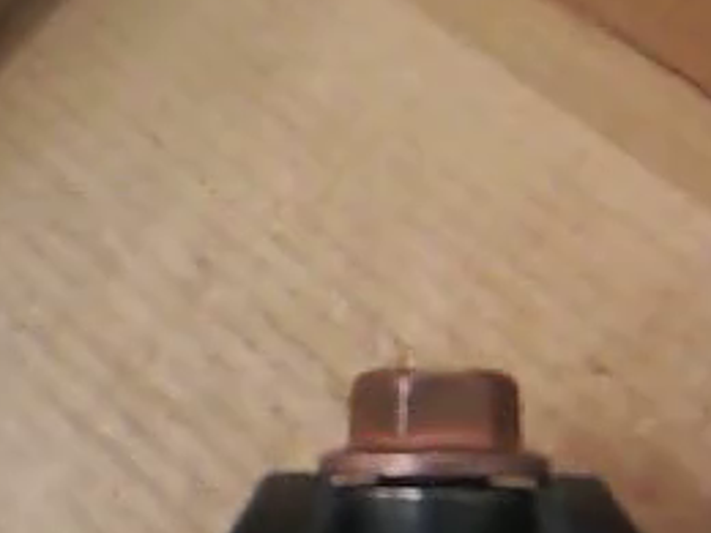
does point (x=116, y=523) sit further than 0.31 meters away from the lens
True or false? False.
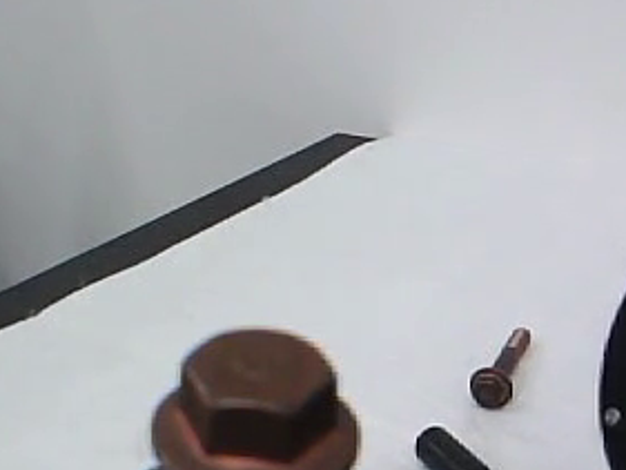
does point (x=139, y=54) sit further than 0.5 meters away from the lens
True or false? True.
